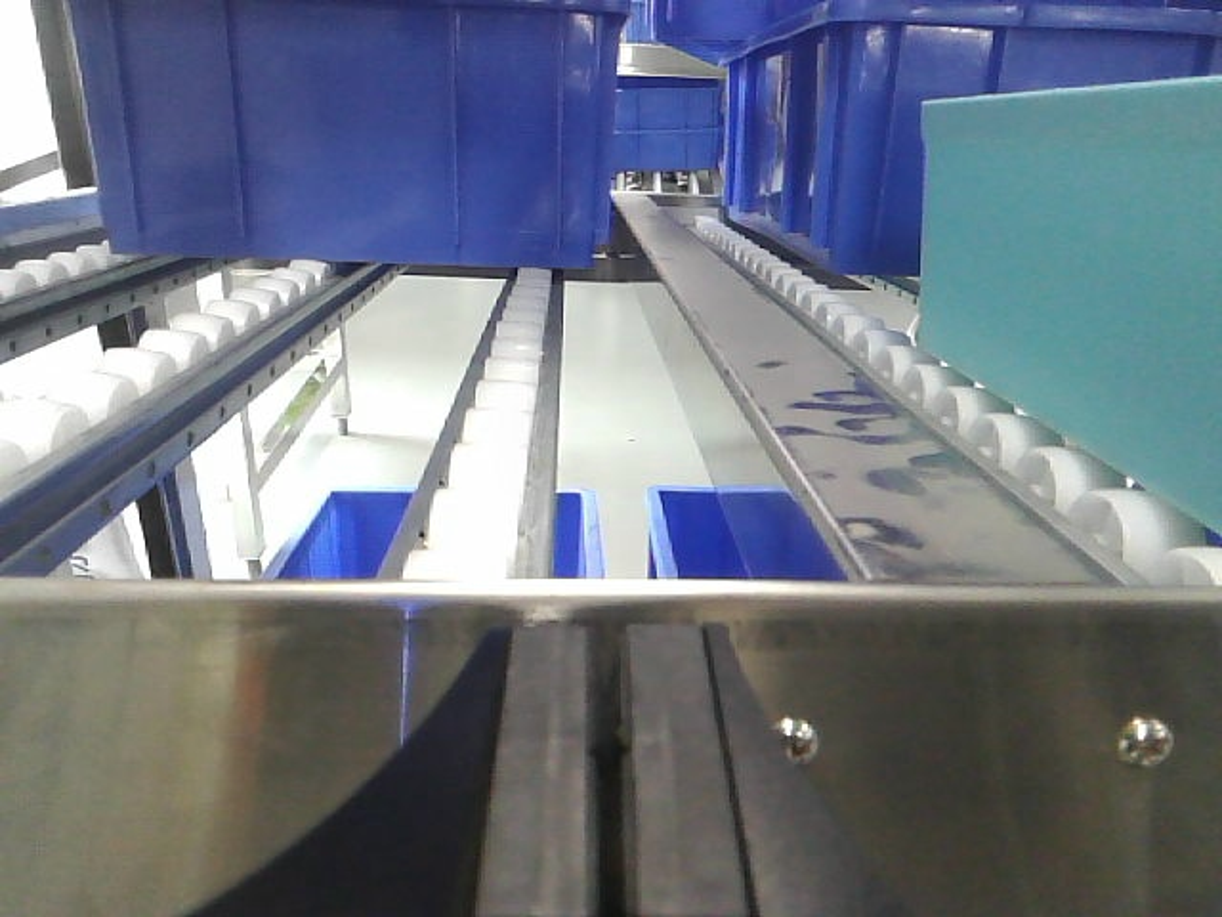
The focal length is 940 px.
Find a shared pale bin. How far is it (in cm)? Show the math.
Location: (426, 132)
Edges: (92, 133), (610, 133)
Size in pixels = 610 − 92 = 518 px
Real size ≈ 32.2 cm
Depth = focal length × real size ÷ size in pixels = 940 × 32.2 ÷ 518 = 58.4 cm
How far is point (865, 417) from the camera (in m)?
0.327
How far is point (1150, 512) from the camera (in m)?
0.265
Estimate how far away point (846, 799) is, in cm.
15.5
